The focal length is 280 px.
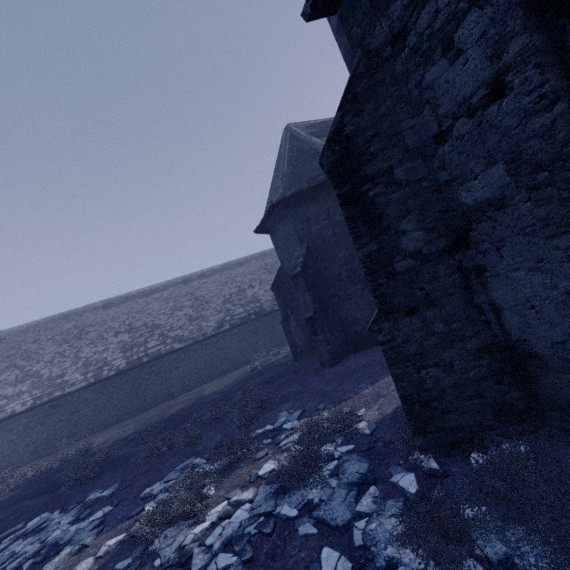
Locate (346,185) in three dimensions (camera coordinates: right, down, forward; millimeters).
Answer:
(983, -1577, 4527)

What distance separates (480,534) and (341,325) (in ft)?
31.2

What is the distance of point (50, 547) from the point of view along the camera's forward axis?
607cm

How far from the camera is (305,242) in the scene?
12.5 meters

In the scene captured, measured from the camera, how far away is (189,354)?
2016 cm

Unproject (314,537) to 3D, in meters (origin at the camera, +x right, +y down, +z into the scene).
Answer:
(0.40, 3.38, 3.81)

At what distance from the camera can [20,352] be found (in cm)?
2020

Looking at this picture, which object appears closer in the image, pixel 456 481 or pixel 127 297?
pixel 456 481

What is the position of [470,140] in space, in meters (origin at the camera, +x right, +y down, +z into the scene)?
(2.34, -1.82, 3.58)

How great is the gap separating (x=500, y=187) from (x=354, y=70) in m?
2.75

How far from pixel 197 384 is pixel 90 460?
30.4 ft

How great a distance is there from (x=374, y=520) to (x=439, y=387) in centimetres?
199

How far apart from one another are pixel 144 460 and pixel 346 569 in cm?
793

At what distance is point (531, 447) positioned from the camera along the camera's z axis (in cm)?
348

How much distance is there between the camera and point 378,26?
418 centimetres

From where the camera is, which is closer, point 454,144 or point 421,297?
point 454,144

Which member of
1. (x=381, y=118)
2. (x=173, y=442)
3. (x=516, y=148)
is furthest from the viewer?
(x=173, y=442)

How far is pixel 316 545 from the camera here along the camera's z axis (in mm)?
3684

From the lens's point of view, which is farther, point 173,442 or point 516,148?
point 173,442

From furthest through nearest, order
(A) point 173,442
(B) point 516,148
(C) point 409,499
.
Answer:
(A) point 173,442 > (C) point 409,499 > (B) point 516,148

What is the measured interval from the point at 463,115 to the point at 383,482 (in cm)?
521

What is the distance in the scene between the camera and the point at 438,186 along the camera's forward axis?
163 inches

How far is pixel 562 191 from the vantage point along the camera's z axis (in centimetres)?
297
